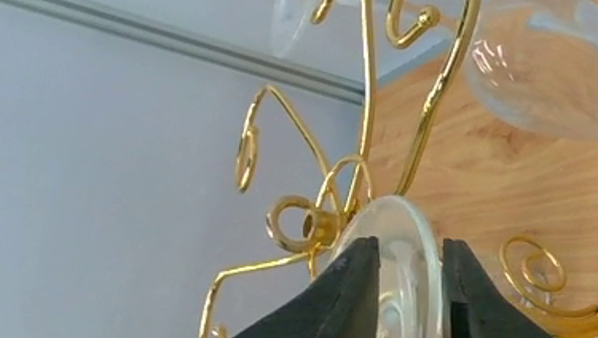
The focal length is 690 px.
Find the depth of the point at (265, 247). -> The point at (265, 247) sits about 109.8 centimeters away.
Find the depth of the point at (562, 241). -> The point at (562, 241) sits about 59.6 centimeters away.
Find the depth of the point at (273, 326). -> The point at (273, 326) sits about 9.5 centimeters away.
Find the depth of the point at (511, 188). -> The point at (511, 188) sits about 68.6 centimeters away.
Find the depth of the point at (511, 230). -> The point at (511, 230) sits about 67.1 centimeters away.
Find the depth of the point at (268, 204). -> The point at (268, 204) sits about 110.9 centimeters away.
